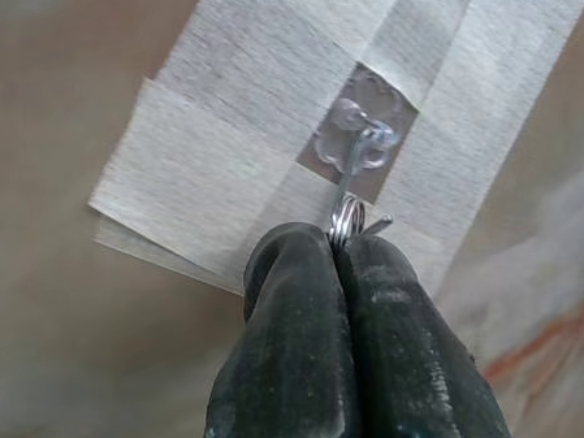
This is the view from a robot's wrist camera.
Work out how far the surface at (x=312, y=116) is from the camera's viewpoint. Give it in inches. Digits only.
4.5
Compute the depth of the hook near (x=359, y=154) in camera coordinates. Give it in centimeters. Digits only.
12.4
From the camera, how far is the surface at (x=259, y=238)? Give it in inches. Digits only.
4.8
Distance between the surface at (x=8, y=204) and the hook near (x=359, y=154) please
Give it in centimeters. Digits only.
7.6
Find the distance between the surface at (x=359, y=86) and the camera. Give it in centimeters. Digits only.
11.7
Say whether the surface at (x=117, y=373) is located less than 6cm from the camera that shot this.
nope
